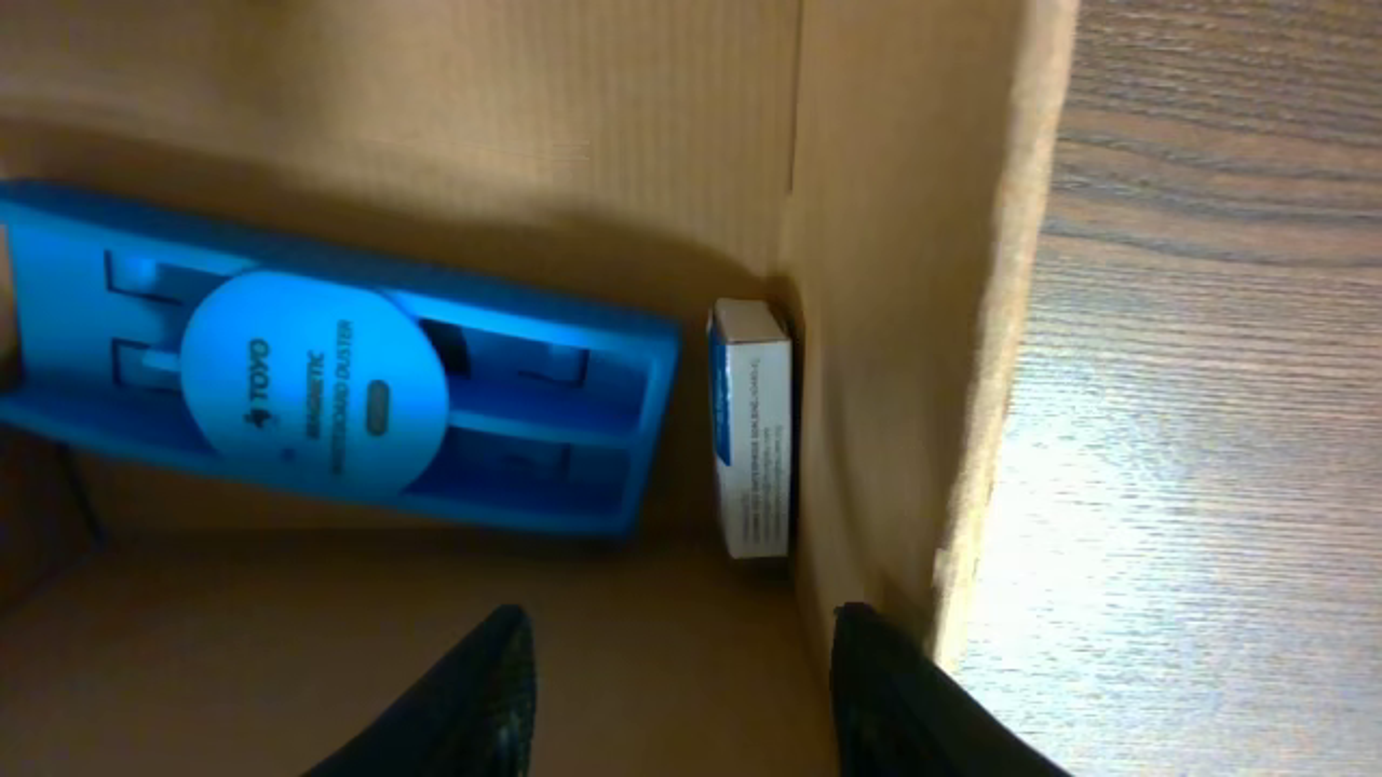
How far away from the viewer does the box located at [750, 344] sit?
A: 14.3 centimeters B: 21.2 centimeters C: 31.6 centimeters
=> A
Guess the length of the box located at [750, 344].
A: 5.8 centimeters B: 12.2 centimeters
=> A
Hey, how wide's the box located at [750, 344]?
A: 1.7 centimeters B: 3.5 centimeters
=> A
